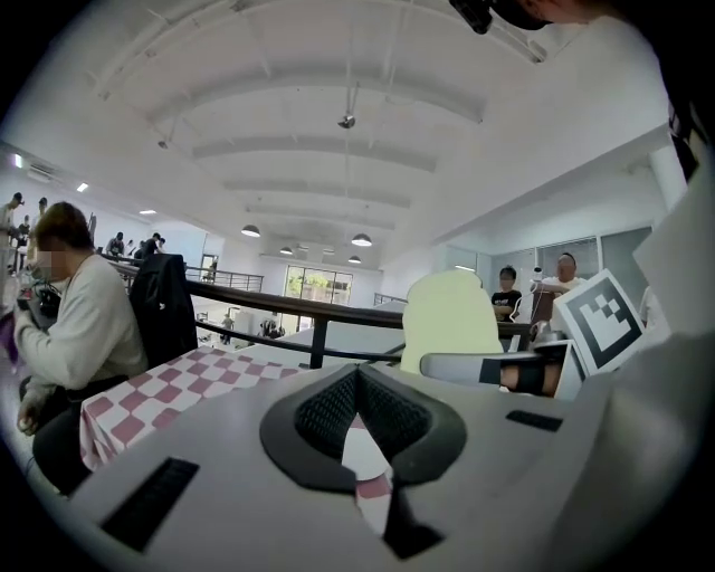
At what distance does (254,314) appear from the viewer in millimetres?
6981

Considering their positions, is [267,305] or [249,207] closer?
[267,305]

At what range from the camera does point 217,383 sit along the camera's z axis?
1.347ft

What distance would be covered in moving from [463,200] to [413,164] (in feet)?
4.312

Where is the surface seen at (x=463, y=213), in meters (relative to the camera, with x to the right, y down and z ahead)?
(1.513, -1.005, 2.061)

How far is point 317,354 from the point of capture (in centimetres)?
74.9

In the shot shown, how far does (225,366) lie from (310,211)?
197.87 inches

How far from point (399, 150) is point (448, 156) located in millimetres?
875

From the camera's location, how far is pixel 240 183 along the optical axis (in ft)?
11.918

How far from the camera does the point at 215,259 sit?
15.597ft

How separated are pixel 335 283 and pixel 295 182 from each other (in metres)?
3.382

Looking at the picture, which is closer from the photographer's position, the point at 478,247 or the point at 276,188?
the point at 478,247

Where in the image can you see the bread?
(453, 323)

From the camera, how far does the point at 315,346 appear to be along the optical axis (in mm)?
748

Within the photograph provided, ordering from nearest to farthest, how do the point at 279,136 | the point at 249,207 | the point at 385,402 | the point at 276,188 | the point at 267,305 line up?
the point at 385,402 → the point at 267,305 → the point at 279,136 → the point at 276,188 → the point at 249,207

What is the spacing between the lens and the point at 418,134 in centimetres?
208.2

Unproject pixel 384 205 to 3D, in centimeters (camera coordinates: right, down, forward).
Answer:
(73.1, -205.2, 407.0)

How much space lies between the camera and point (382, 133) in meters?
2.206
